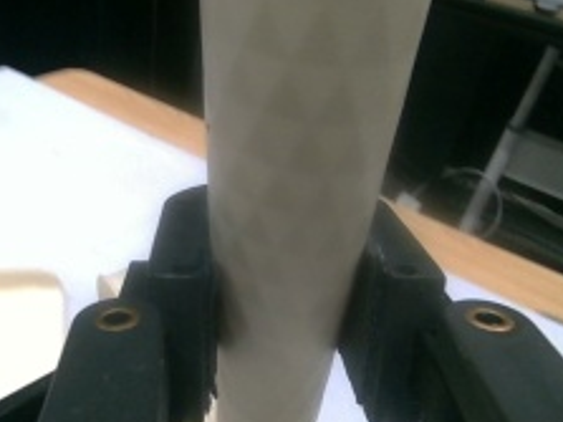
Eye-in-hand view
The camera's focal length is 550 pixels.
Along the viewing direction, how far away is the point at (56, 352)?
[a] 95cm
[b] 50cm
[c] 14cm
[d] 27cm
[d] 27cm
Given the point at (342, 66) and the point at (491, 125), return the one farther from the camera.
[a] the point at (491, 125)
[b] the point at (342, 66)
[a] the point at (491, 125)
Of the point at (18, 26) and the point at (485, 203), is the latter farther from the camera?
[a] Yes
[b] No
[a] Yes
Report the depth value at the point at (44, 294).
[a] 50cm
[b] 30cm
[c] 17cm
[b] 30cm
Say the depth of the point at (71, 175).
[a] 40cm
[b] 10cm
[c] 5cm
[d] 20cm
[a] 40cm
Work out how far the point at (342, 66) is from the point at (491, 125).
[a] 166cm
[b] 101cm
[a] 166cm
